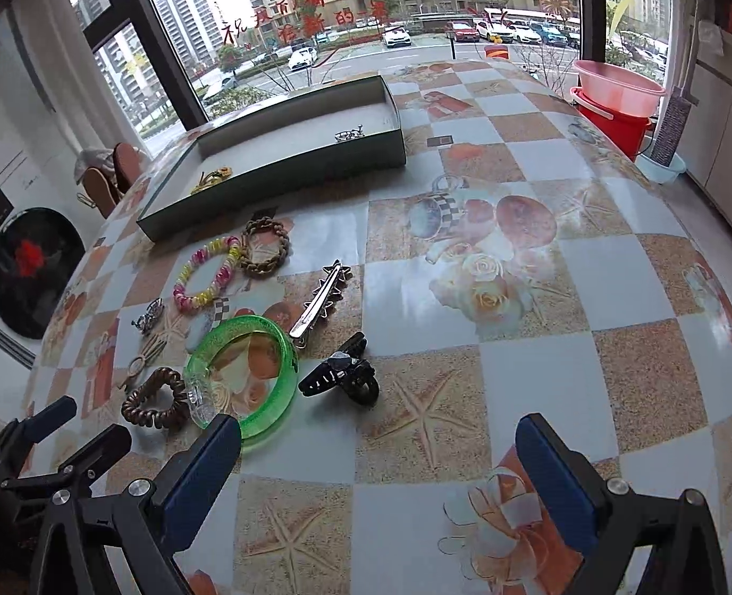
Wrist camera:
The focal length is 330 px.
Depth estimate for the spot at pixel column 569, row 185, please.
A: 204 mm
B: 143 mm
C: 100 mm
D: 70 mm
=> A
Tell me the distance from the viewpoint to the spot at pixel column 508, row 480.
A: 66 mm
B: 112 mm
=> B
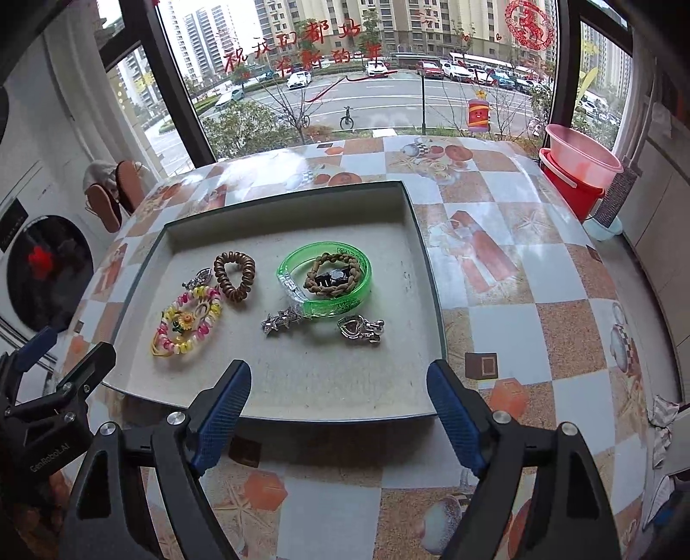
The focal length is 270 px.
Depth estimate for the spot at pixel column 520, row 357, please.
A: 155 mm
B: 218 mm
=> A
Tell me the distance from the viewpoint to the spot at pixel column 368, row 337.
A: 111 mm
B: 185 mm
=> B
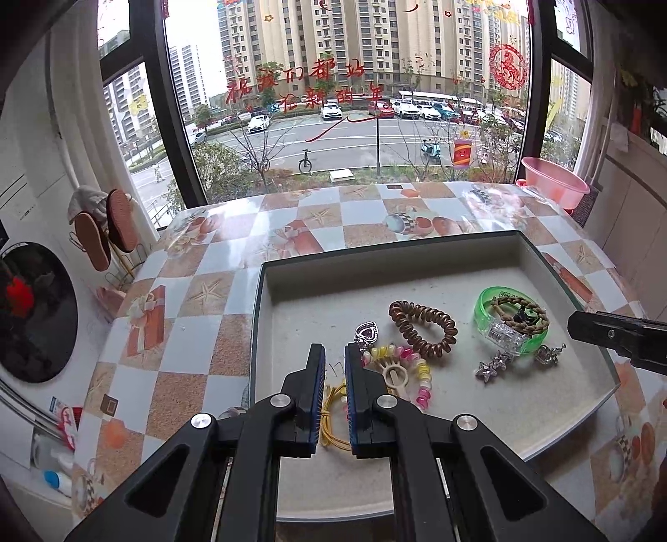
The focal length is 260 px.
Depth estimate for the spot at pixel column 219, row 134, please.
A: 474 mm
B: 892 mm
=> B
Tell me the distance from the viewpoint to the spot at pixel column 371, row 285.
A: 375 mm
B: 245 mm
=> B
